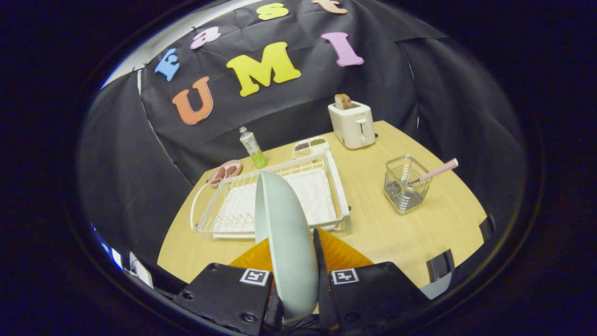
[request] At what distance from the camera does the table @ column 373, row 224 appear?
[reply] 27.6 centimeters from the camera.
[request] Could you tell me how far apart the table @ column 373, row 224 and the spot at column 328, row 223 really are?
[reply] 11.2 centimeters or so.
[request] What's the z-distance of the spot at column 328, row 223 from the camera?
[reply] The depth is 24.5 centimeters.
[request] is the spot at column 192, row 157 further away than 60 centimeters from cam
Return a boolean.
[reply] true
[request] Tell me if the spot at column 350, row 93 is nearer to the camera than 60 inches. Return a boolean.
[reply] true
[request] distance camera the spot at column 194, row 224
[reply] 42.5 centimeters or so.
